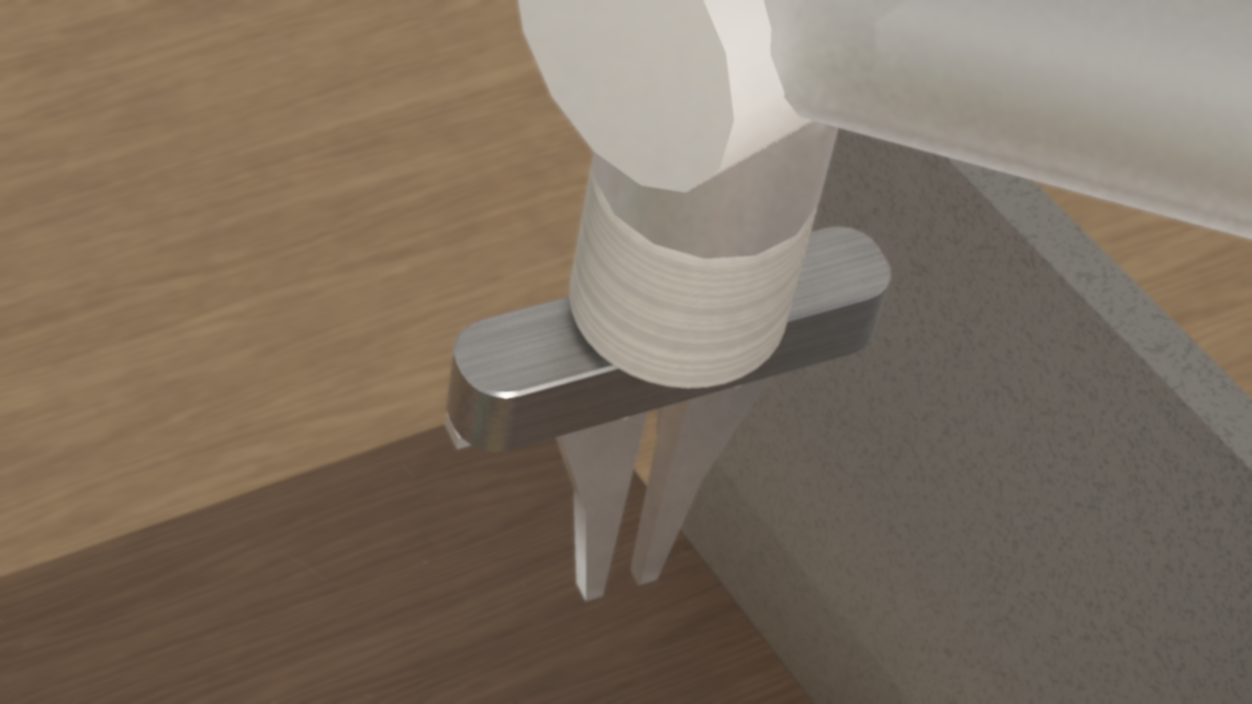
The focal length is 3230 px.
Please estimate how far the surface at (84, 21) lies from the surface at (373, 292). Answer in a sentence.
That's roughly 0.49 m.

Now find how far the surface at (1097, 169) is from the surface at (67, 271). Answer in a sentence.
It comes to 2.22 m.

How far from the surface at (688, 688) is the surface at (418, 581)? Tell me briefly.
Somewhere around 0.12 m.

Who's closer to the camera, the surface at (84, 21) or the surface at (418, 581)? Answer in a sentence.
The surface at (418, 581) is in front.

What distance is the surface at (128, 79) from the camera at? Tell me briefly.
Approximately 3.01 m.

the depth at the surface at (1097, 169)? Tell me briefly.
Estimated at 0.66 m.

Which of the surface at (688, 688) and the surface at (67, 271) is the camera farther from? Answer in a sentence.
The surface at (67, 271) is further away.

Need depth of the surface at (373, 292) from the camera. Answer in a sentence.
I'd say 2.78 m.

